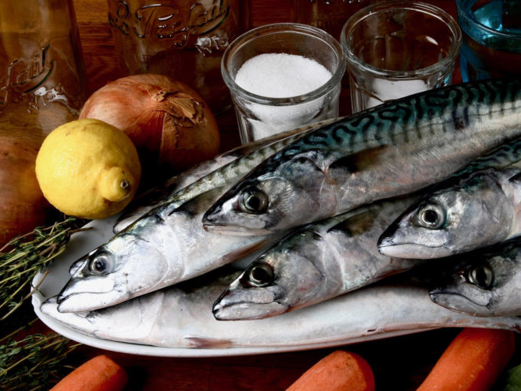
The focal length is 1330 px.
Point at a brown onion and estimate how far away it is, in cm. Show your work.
Location: (157, 119)
Edge pixels: (96, 90), (219, 147)
Span in the image = sqrt((219 - 96)^2 + (147 - 90)^2) = 136 px
True span ≈ 8.2 cm
Depth = focal length * true span / span in the image = 1330 * 8.2 / 136 = 80.2 cm
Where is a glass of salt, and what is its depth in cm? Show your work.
Location: (283, 78)
Edge pixels: (233, 103), (341, 51)
Span in the image = sqrt((341 - 233)^2 + (103 - 51)^2) = 120 px
True span ≈ 7.4 cm
Depth = focal length * true span / span in the image = 1330 * 7.4 / 120 = 82.0 cm
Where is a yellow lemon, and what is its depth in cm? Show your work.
Location: (88, 168)
Edge pixels: (39, 153), (138, 184)
Span in the image = sqrt((138 - 39)^2 + (184 - 153)^2) = 104 px
True span ≈ 5.9 cm
Depth = focal length * true span / span in the image = 1330 * 5.9 / 104 = 75.5 cm
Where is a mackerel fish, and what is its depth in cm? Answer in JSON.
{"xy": [279, 331], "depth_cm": 71.5}
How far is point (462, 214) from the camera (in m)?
0.695
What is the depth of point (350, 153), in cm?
71.9
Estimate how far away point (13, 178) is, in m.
0.772
